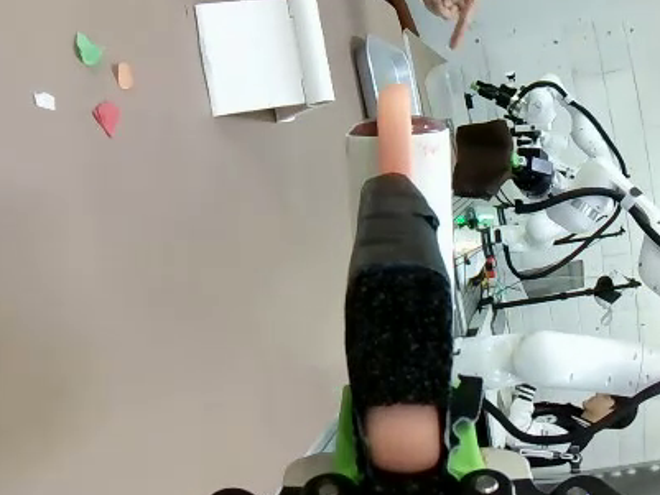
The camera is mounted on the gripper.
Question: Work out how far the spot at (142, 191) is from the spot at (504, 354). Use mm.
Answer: 904

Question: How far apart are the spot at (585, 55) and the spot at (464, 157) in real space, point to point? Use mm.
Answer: 2883

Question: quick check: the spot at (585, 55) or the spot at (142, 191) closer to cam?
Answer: spot at (142, 191)

